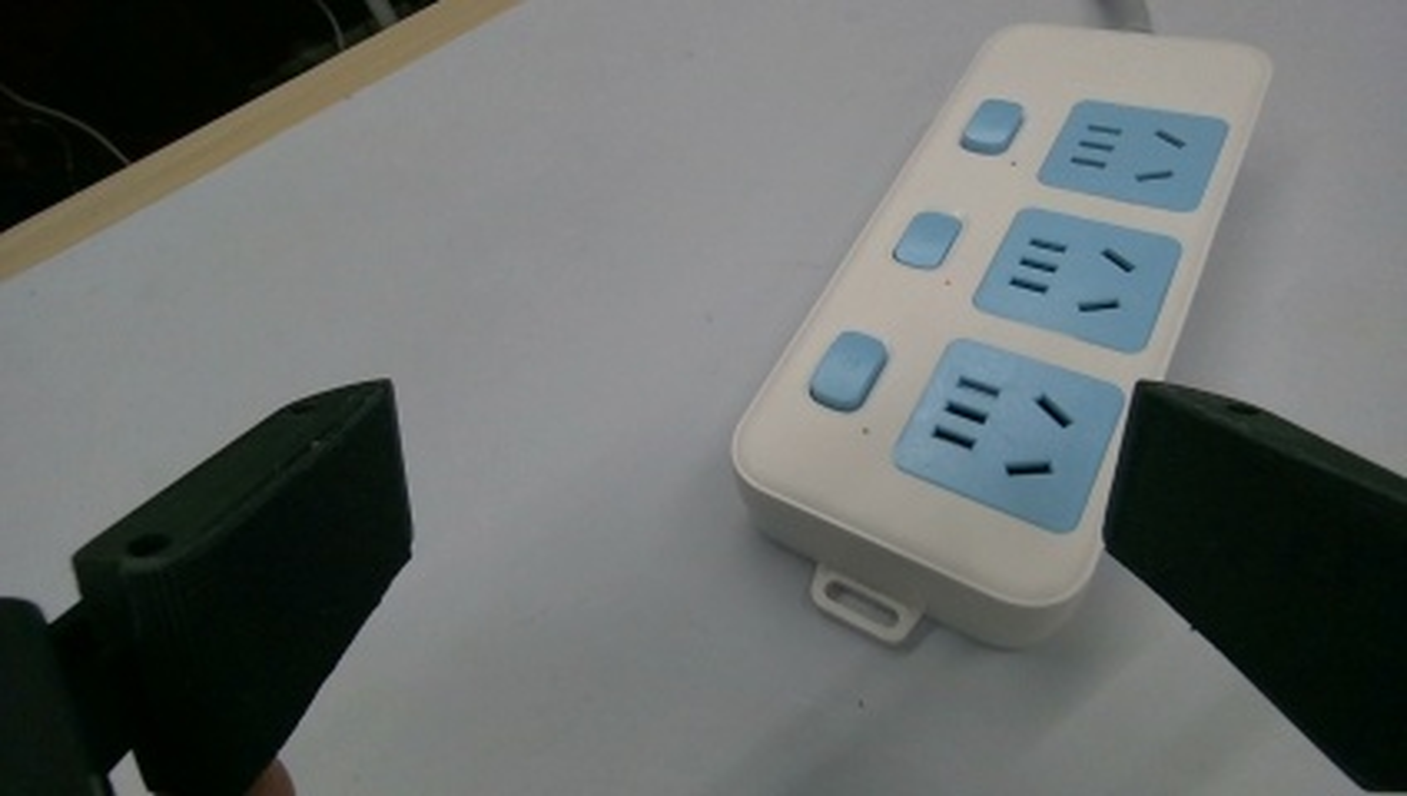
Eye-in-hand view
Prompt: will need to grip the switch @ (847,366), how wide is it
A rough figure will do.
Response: 12mm

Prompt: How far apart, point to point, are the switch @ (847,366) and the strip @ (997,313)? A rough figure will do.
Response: 34mm

